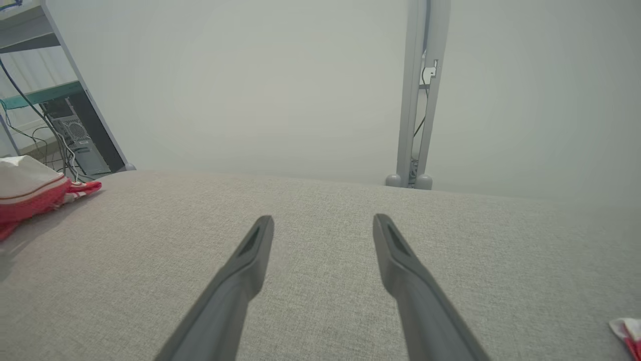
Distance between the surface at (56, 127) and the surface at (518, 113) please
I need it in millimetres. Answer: 2065 mm
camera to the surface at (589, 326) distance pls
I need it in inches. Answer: 6.7 in
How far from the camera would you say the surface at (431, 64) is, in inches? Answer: 19.5 in
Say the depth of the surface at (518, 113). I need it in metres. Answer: 0.487 m
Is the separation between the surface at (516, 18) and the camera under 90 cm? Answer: Yep
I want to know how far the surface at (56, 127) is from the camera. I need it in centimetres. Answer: 132.5 cm
